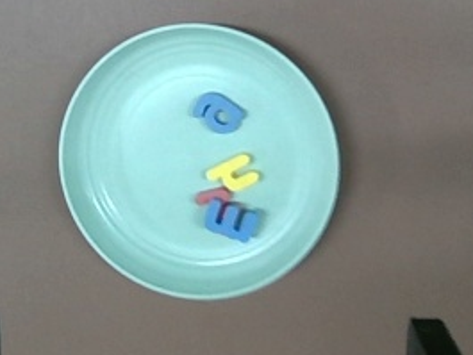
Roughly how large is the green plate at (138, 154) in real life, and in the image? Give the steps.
True span ≈ 20.1 cm
Opposite edges: (99, 61), (299, 262)
Apparent span = sqrt((299 - 99)^2 + (262 - 61)^2) = 284 px
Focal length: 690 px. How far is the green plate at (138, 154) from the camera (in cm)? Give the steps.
Depth = focal length * true span / apparent span = 690 * 20.1 / 284 = 48.8 cm
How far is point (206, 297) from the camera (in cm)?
50.1
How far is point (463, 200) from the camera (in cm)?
49.9
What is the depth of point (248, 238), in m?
0.50
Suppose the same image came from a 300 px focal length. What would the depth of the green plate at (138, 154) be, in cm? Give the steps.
Depth = focal length * true span / apparent span = 300 * 20.1 / 284 = 21.2 cm
